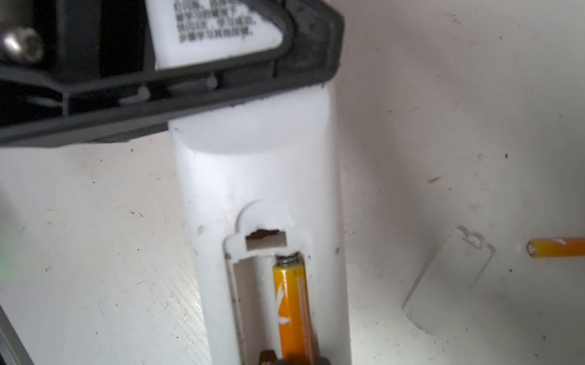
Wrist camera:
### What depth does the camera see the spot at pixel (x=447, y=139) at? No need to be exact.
Maybe 20 cm.

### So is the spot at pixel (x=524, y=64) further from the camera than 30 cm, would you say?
No

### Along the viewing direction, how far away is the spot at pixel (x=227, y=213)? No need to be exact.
Its depth is about 9 cm.

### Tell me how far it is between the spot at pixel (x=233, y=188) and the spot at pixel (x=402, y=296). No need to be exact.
I'd say 15 cm.

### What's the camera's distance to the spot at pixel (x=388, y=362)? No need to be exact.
Roughly 18 cm.

